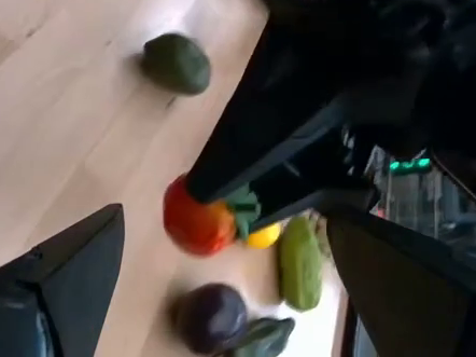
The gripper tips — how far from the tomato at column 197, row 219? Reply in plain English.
Distance is 1.2 cm.
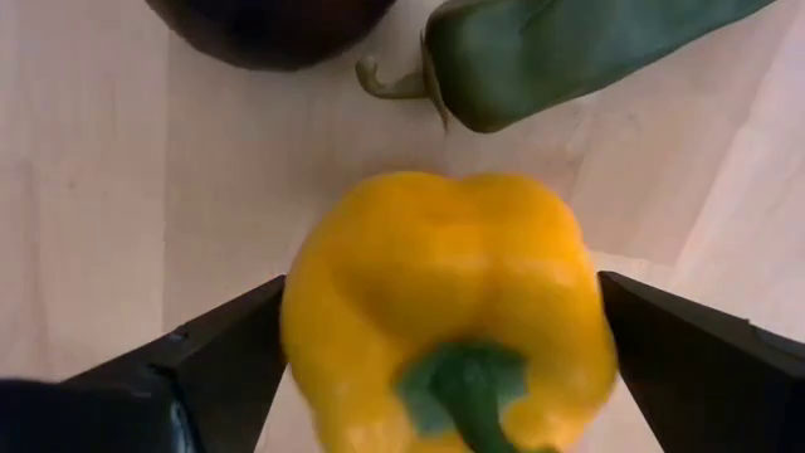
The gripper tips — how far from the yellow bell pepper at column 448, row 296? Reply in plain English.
Distance is 3.4 cm.
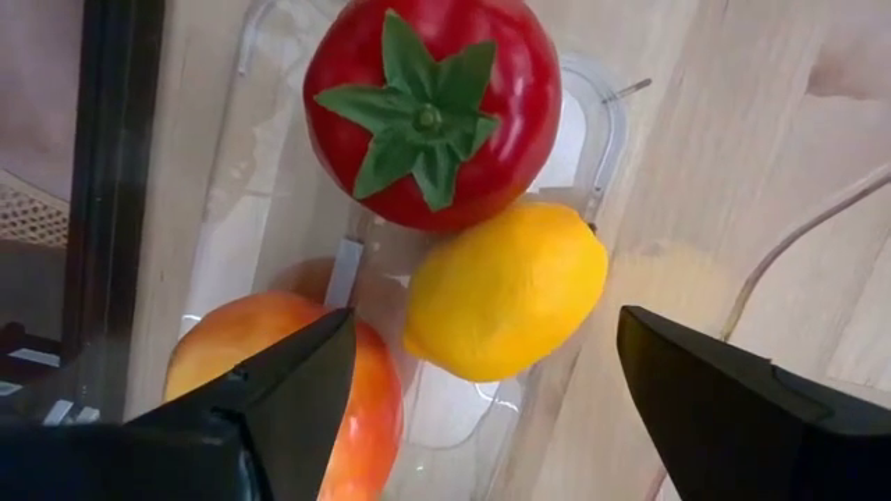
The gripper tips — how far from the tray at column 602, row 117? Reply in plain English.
Distance is 10.1 cm.
